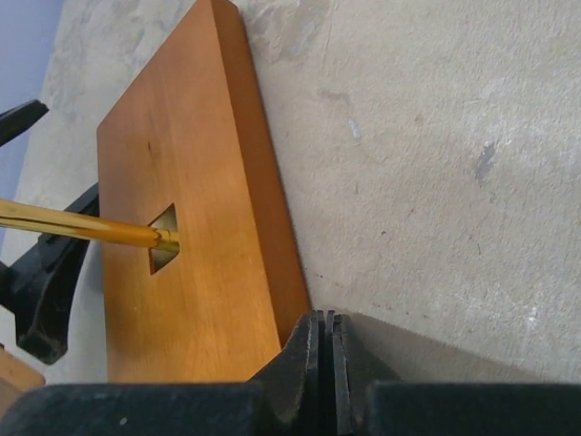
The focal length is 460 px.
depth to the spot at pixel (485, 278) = 12.2 centimetres
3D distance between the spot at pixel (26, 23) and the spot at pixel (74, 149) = 20.3 centimetres
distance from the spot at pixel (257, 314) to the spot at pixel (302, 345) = 4.6 centimetres
